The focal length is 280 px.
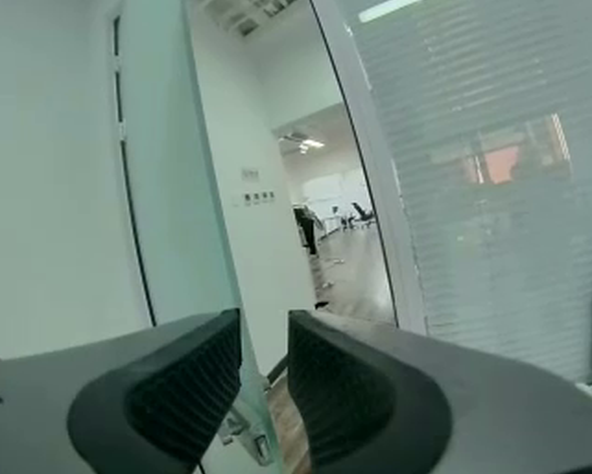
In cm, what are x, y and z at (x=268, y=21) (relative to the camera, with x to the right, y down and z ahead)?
(-22.7, -212.5, 222.5)

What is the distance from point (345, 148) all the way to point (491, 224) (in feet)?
11.334

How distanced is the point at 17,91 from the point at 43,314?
79.7 centimetres

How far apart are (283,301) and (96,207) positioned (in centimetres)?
170.1

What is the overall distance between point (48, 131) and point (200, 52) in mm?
1403

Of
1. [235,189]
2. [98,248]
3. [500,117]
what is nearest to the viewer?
[500,117]

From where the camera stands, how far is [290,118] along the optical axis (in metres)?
2.385

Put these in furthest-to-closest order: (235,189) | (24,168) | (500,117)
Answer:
(235,189), (24,168), (500,117)

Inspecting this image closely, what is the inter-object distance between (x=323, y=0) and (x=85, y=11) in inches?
48.85

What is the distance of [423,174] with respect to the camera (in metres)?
0.515

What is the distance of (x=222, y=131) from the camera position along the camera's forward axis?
184.9 centimetres

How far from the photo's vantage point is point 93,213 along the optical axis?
35.56 inches

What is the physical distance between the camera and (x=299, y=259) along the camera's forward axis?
2732mm

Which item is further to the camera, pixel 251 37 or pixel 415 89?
pixel 251 37

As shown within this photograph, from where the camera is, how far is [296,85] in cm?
229.6

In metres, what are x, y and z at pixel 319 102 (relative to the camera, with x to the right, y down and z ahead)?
(0.235, -1.168, 2.259)

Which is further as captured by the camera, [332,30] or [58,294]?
[58,294]

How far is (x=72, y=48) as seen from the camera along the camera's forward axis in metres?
0.790

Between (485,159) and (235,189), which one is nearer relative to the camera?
(485,159)

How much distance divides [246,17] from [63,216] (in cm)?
240.5

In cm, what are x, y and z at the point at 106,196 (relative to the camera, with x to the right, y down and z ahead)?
(-73.1, -13.0, 92.3)

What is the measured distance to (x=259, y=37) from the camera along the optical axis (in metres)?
2.301

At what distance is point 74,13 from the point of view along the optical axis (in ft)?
2.536
